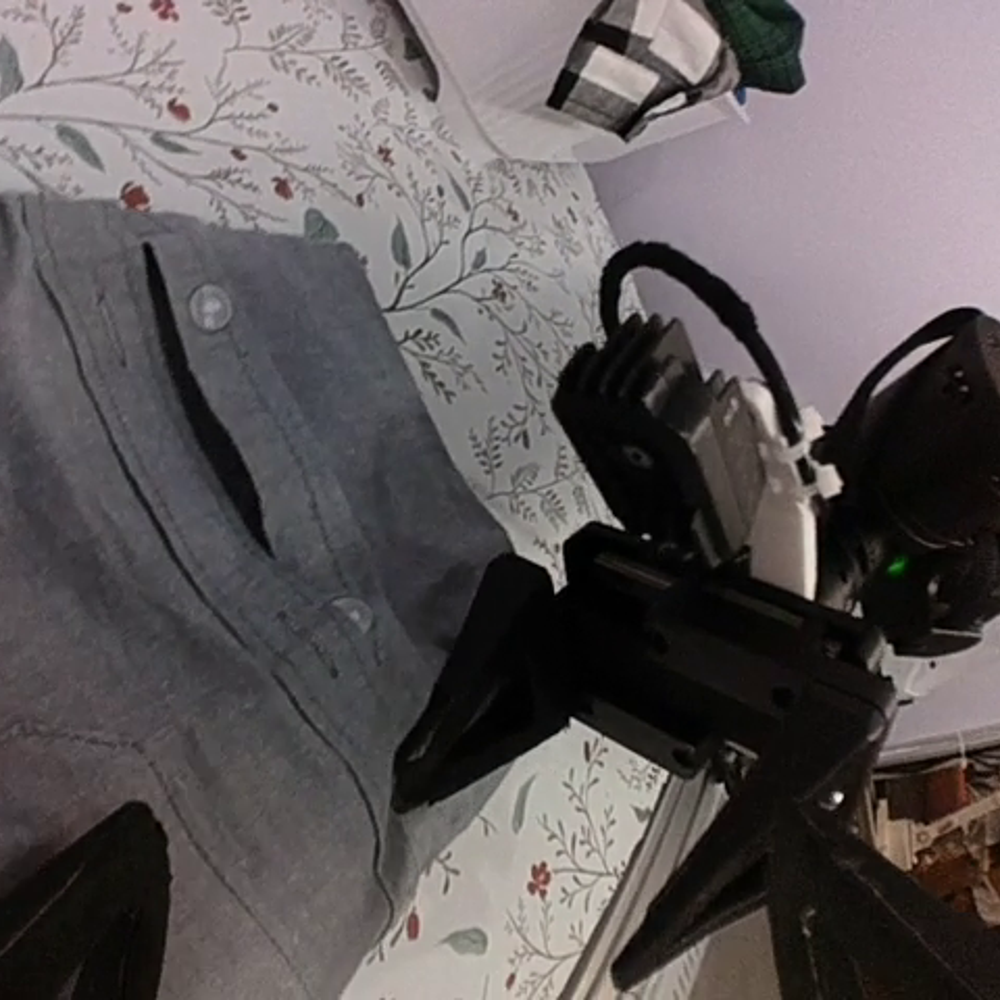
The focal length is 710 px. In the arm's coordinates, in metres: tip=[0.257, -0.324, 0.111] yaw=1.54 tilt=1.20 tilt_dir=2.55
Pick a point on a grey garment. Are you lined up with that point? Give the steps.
Grey garment: at (57, 630)
Going straight down, the gripper lands at: (237, 833)
Gap right in the image ≈ -0.039 m
Gap up in the image ≈ 0.033 m
Image right, in the arm's axes = (cos(yaw), sin(yaw)) = (cos(1.54), sin(1.54)) = (0.031, 1.000)
Image up, in the arm's axes = (-sin(yaw), cos(yaw)) = (-1.000, 0.031)
Move = gap right × image right + gap up × image up = -0.039 × (0.031, 1.000) + 0.033 × (-1.000, 0.031) = (-0.034, -0.038) m
Goal = tip + move = (0.257, -0.324) + (-0.034, -0.038) = (0.223, -0.362) m
Length of the move = √((-0.034)² + (-0.038)²) = 0.051 m
Lined up (within 0.02 m)? 0.051 ≥ 0.02, so no
